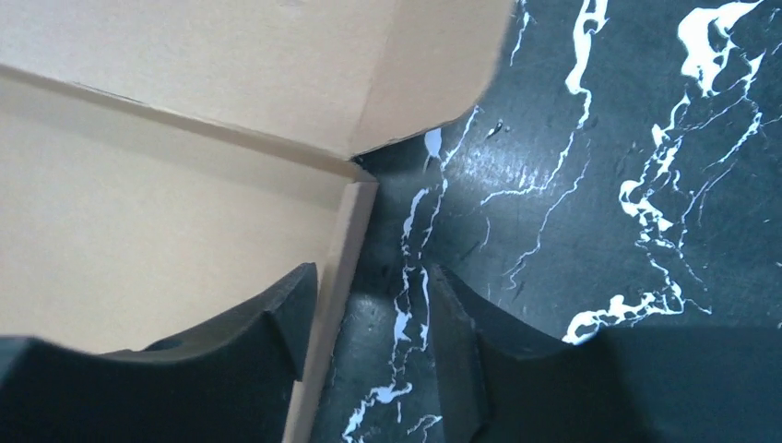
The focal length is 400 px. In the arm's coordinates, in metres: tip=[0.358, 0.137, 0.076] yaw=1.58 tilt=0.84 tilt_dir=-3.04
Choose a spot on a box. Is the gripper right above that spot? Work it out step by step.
Box: at (194, 110)
Going straight down, the gripper lands at: (387, 255)
Gap right in the picture ≈ -0.097 m
Gap up in the picture ≈ 0.075 m
Picture right, in the arm's axes = (cos(yaw), sin(yaw)) = (cos(1.58), sin(1.58)) = (-0.009, 1.000)
Picture up, in the arm's axes = (-sin(yaw), cos(yaw)) = (-1.000, -0.009)
Move = gap right × picture right + gap up × picture up = -0.097 × (-0.009, 1.000) + 0.075 × (-1.000, -0.009) = (-0.074, -0.098) m
New position = tip + move = (0.358, 0.137) + (-0.074, -0.098) = (0.284, 0.039) m
Length of the move = √((-0.074)² + (-0.098)²) = 0.123 m
Lined up (within 0.02 m)? 0.123 ≥ 0.02, so no
